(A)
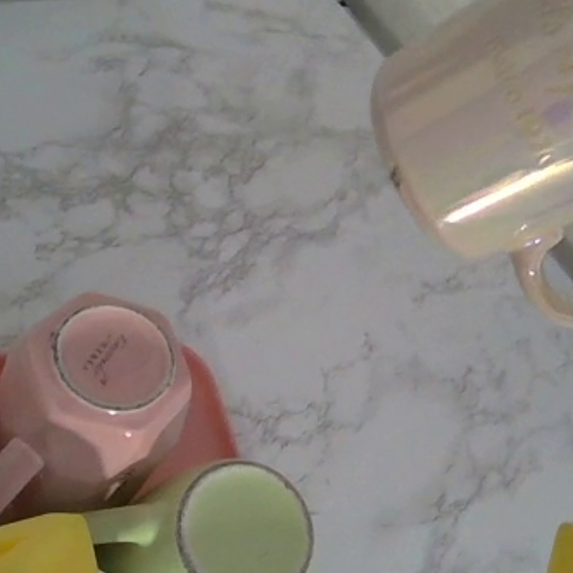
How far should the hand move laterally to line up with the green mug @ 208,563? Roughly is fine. Left 43mm.
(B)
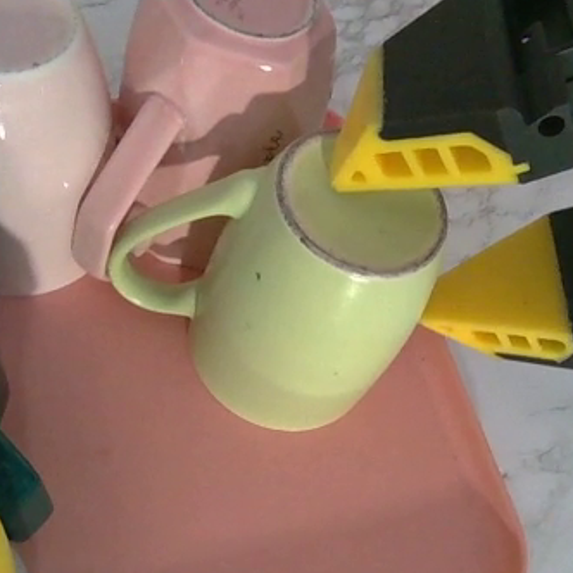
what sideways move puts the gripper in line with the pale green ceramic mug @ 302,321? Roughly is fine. Left 8mm.
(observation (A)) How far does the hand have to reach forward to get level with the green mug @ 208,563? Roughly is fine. 105mm.
